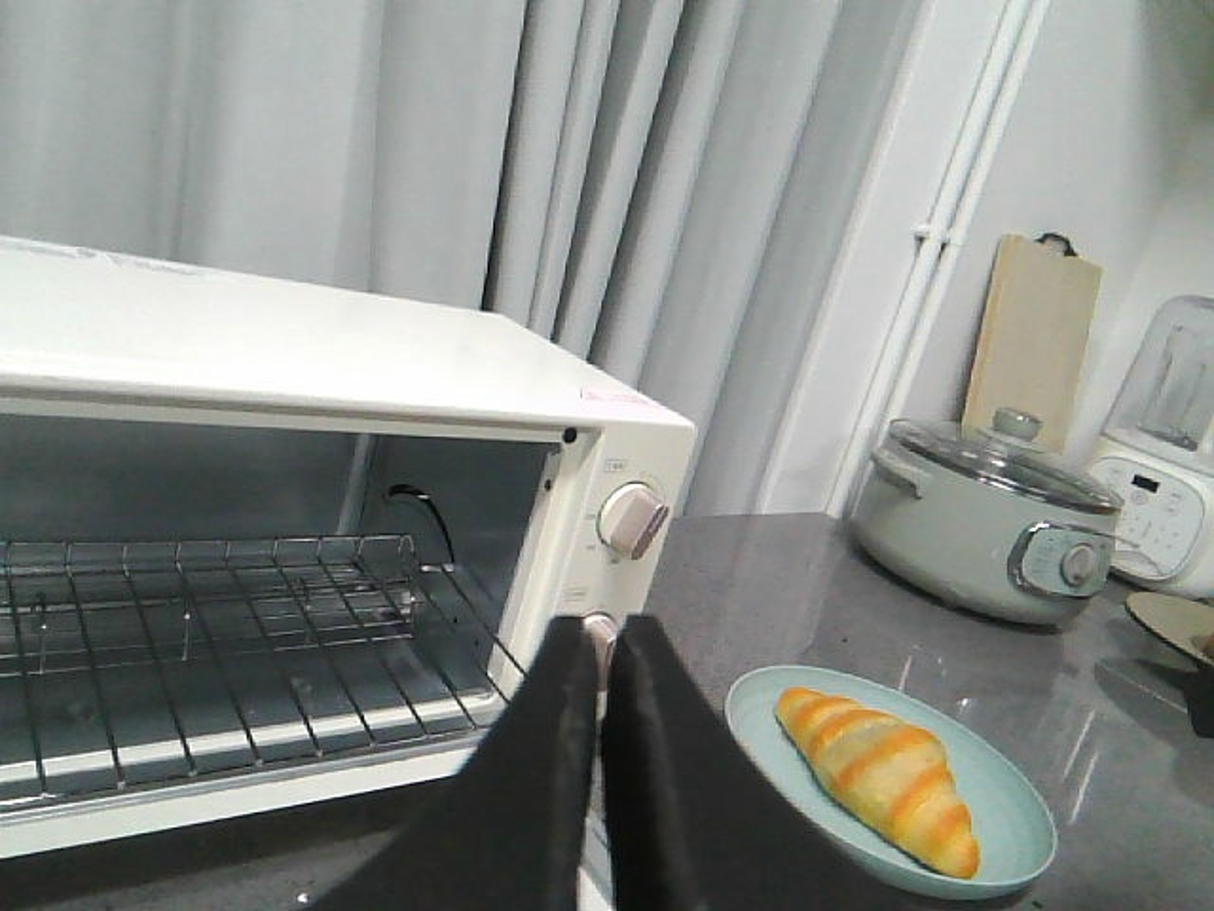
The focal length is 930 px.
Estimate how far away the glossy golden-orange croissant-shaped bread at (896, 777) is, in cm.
55.9
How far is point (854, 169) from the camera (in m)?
0.96
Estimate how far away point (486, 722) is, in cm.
47.2
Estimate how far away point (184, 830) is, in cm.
39.8
